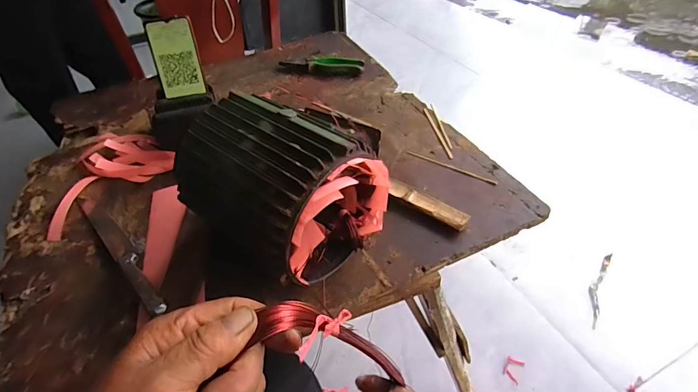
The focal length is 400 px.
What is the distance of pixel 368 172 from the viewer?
454mm

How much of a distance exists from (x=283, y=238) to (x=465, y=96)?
182.2 centimetres

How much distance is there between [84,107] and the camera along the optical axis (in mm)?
836

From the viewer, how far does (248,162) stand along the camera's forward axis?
1.369 feet

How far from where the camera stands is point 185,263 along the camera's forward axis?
0.52m

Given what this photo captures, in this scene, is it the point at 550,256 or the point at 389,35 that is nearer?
the point at 550,256

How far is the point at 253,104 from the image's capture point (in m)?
0.47

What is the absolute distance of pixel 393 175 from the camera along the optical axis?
2.108 feet

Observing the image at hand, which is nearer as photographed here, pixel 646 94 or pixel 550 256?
pixel 550 256

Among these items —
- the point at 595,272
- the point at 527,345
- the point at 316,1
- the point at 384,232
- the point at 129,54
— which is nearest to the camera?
the point at 384,232

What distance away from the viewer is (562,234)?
1.33 metres

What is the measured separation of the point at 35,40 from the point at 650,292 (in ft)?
6.13

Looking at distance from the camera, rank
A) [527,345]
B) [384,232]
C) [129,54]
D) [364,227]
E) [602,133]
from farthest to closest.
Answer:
[602,133], [527,345], [129,54], [384,232], [364,227]

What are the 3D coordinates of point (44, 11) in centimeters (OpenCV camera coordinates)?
(-79.7, -48.4, 97.3)

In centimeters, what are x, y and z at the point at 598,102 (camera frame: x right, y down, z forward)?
(127.4, -48.5, 206.4)

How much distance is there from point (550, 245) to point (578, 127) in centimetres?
94.7

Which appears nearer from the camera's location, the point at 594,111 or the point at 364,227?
the point at 364,227

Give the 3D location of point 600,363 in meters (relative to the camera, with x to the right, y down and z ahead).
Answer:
(0.626, 0.416, 1.043)

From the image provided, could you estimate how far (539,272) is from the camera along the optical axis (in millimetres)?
1242

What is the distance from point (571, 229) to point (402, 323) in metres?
0.69

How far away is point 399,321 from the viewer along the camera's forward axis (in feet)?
3.50

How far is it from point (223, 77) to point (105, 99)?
26.6cm

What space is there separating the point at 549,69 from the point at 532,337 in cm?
185.8
